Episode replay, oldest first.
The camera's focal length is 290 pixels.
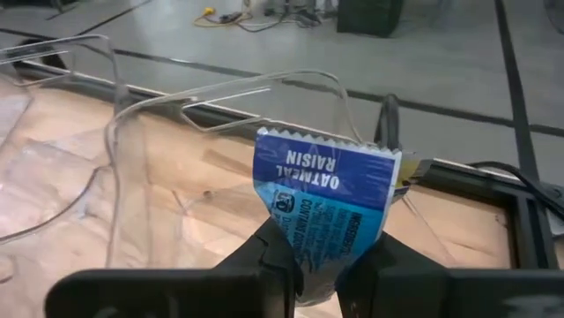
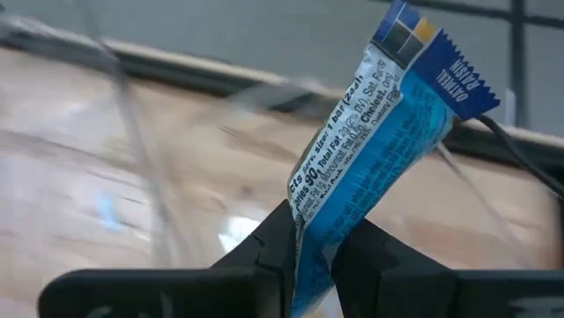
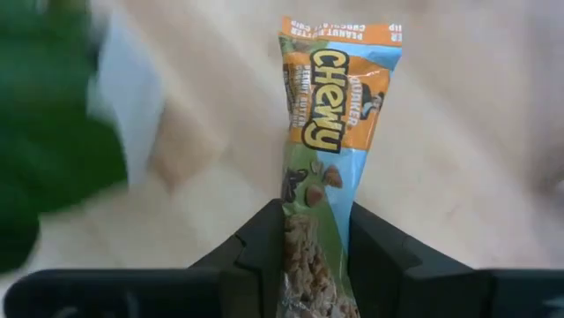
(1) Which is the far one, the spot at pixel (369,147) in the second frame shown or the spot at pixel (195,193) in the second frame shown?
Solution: the spot at pixel (195,193) in the second frame shown
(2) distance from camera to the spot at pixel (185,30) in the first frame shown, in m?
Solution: about 3.00 metres
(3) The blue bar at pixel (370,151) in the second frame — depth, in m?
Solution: about 0.07 metres
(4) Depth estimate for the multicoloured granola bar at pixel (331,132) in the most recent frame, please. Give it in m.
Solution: about 0.09 metres
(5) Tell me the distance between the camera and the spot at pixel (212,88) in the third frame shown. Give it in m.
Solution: about 0.17 metres
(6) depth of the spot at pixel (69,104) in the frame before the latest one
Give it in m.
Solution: about 0.31 metres
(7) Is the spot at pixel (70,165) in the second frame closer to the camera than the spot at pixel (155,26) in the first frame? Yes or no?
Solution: yes
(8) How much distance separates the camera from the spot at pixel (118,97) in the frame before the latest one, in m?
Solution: about 0.31 metres
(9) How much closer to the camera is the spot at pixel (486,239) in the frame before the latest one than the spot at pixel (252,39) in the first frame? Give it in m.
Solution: 2.52 metres
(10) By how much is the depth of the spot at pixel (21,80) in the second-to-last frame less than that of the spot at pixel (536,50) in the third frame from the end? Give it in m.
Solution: 1.77 metres
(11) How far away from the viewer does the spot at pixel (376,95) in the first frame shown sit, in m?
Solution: about 1.85 metres
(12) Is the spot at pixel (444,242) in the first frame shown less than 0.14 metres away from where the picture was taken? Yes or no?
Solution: no
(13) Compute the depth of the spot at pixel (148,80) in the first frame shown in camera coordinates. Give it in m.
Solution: about 2.32 metres
